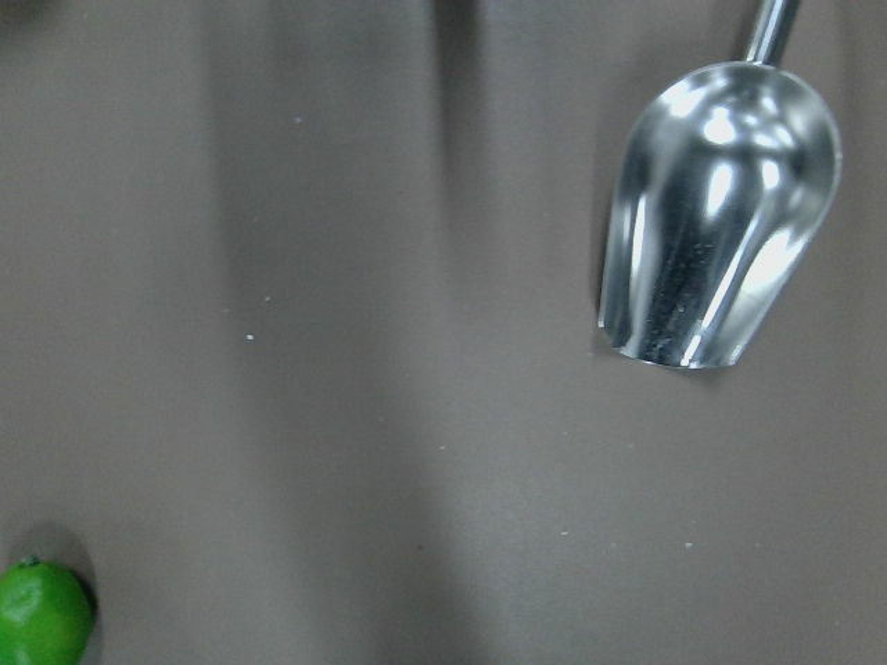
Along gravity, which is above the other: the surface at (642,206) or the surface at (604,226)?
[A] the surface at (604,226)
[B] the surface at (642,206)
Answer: B
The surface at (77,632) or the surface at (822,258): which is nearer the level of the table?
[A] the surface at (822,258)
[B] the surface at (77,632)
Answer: A
